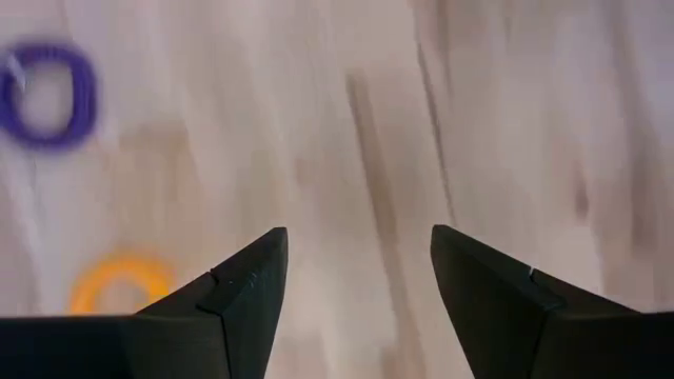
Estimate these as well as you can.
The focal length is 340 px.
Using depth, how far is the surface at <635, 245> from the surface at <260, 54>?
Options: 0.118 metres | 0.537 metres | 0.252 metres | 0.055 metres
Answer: 0.252 metres
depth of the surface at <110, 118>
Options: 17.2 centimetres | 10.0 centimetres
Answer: 17.2 centimetres
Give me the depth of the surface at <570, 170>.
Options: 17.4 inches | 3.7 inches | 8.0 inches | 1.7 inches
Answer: 8.0 inches
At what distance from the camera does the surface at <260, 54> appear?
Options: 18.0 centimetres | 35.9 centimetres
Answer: 18.0 centimetres
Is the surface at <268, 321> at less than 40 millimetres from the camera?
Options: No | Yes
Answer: No
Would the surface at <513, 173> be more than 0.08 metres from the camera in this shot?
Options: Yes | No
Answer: Yes
